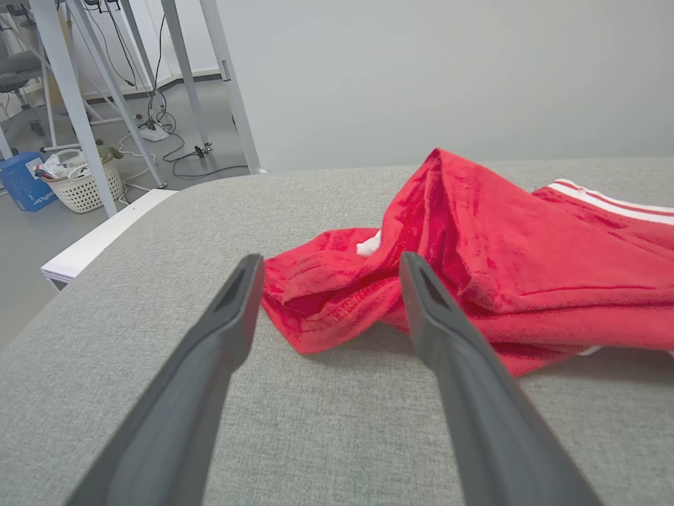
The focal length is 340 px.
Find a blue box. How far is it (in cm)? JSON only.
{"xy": [32, 194], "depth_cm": 127.1}
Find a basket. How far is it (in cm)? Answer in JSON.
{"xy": [76, 190], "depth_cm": 117.1}
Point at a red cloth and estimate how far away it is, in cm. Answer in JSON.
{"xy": [575, 269], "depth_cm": 16.6}
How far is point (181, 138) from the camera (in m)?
1.74
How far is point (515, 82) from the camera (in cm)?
50.0
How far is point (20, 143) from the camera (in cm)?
207.5
